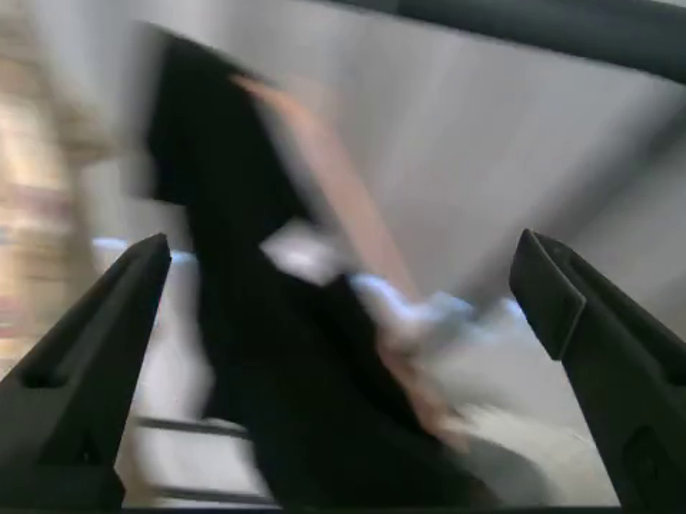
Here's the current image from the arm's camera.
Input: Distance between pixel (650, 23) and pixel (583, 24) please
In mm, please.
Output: The straight-line distance between pixel (650, 23) and pixel (583, 24) is 27 millimetres.
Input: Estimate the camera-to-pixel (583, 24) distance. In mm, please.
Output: In camera coordinates, pixel (583, 24) has a depth of 167 millimetres.
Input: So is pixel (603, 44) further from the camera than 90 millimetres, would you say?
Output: yes
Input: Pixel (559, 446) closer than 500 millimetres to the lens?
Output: no
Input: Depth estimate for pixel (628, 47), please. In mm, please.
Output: Relative to the camera, pixel (628, 47) sits at a depth of 175 millimetres.
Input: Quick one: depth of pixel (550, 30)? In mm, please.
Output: Looking through the camera, pixel (550, 30) is about 165 millimetres away.
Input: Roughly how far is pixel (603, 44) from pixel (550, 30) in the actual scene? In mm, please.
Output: As the crow flies, pixel (603, 44) to pixel (550, 30) is 24 millimetres.
